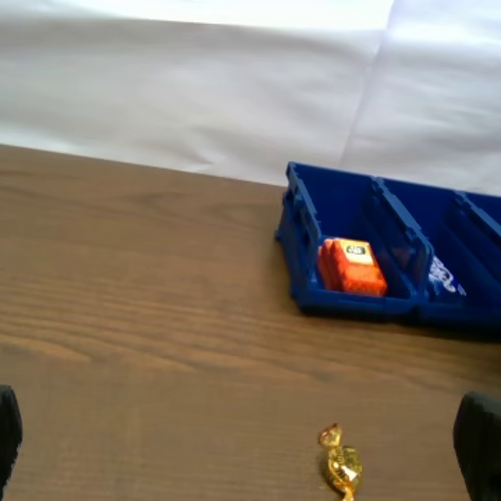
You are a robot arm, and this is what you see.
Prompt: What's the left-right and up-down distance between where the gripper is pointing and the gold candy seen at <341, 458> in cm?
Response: Right 6.1 centimetres, down 15.9 centimetres.

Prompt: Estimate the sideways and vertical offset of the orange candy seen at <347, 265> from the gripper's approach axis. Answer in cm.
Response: Right 8.5 centimetres, down 11.2 centimetres.

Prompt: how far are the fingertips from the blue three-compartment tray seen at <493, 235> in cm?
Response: 41.9 centimetres.

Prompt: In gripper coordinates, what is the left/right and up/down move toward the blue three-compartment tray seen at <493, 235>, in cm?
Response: Right 23.1 centimetres, down 10.3 centimetres.

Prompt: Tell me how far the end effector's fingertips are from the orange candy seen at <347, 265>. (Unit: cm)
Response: 31.5 centimetres.

